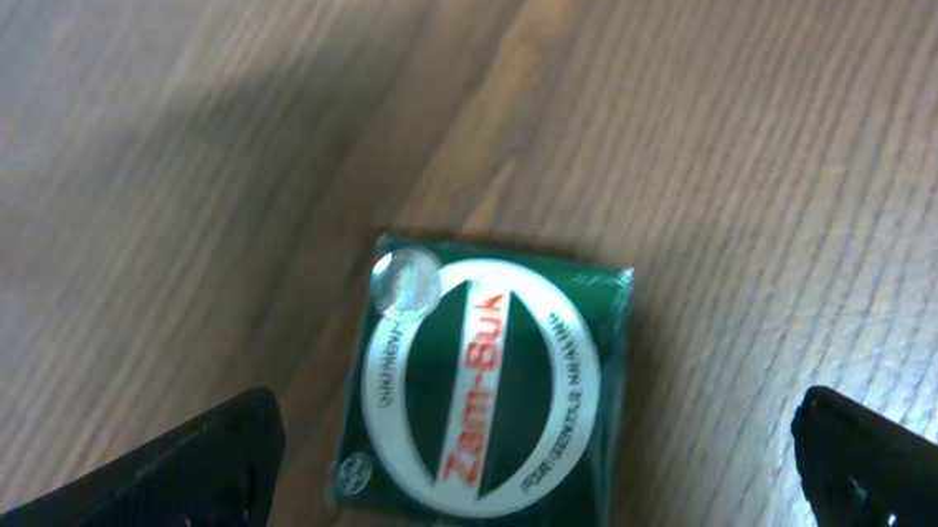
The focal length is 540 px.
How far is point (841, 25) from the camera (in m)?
0.147
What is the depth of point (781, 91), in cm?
14.6
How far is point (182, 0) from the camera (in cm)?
19.2
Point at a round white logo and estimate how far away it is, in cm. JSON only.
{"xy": [501, 280], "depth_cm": 12.5}
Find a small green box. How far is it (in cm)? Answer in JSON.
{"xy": [486, 380], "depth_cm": 12.1}
